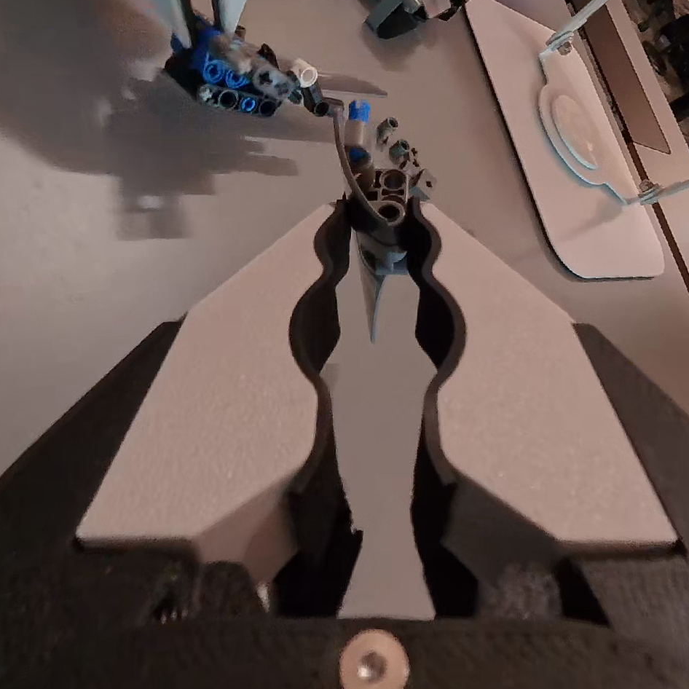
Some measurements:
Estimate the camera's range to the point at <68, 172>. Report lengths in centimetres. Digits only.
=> 18.6
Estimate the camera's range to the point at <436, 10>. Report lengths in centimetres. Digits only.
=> 30.2
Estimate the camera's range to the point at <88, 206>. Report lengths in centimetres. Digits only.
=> 18.7
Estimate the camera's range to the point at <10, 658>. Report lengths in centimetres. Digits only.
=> 6.0
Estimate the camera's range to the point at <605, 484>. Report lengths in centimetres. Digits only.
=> 7.1
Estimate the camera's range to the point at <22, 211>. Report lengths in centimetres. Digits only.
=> 17.5
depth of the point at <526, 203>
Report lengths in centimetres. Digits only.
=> 35.3
